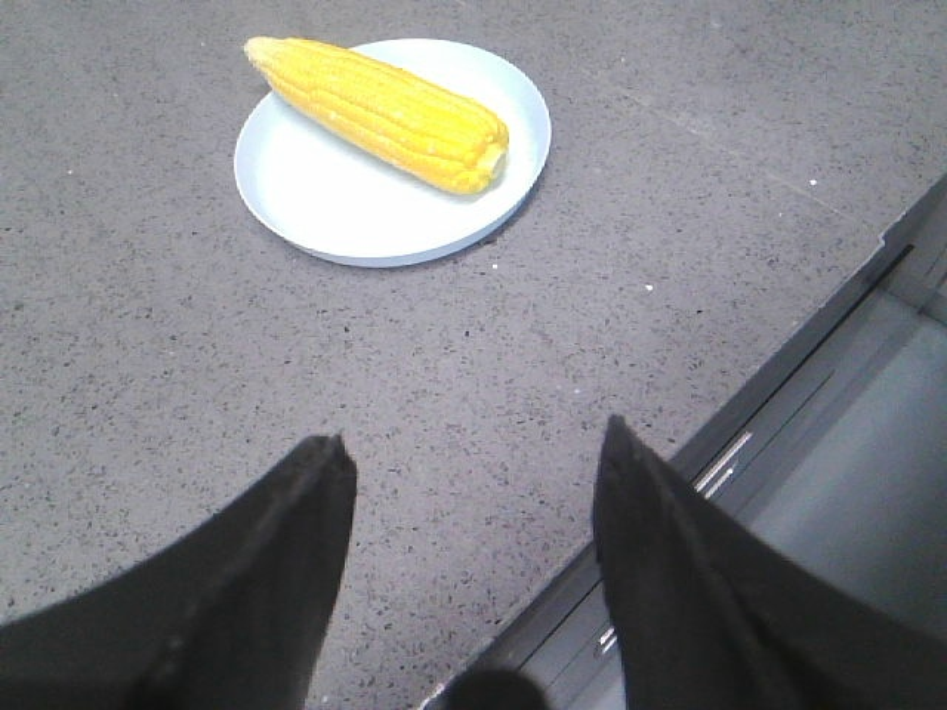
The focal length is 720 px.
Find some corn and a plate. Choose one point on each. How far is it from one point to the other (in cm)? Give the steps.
Corn: pixel (425, 129), depth ≈ 38.5 cm
Plate: pixel (327, 195), depth ≈ 41.9 cm
Difference in the image plane ≈ 6.6 cm
Depth difference = 41.9 - 38.5 = 3.4 cm
Straight-line distance = sqrt(difference in the image plane^2 + depth difference^2) = sqrt(6.6^2 + 3.4^2) = 7.4 cm
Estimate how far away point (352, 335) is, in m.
0.37
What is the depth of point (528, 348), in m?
0.35
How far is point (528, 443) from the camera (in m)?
0.32
